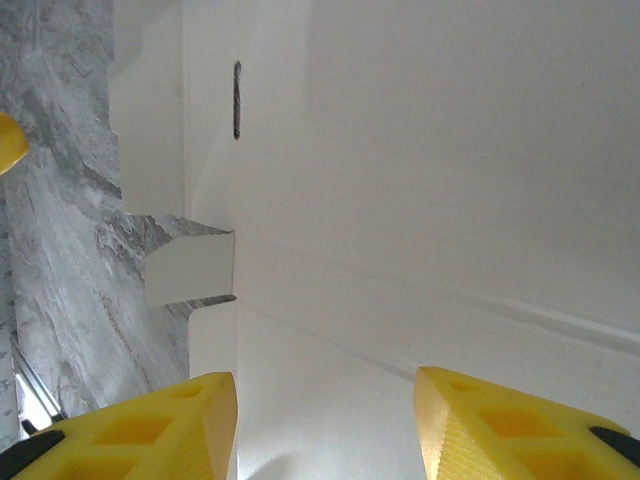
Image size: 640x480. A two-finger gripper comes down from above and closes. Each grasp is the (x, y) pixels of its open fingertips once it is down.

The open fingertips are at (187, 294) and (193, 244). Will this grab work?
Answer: No

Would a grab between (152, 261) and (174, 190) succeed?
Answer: No

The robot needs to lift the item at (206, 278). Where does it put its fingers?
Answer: [[188, 219], [191, 314]]

